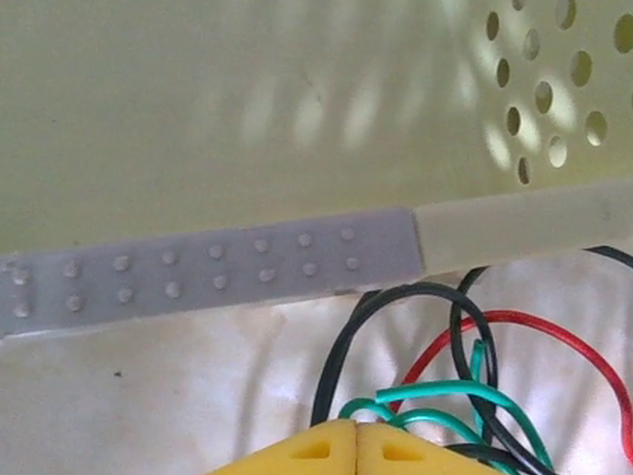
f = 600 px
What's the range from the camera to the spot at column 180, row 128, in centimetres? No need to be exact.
17 centimetres

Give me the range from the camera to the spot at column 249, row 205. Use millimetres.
170 millimetres

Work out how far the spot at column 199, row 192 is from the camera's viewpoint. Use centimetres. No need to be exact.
17 centimetres

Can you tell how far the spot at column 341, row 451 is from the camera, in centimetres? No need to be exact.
8 centimetres

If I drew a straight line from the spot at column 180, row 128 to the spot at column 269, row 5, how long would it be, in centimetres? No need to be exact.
5 centimetres

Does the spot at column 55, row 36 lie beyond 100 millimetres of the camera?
yes

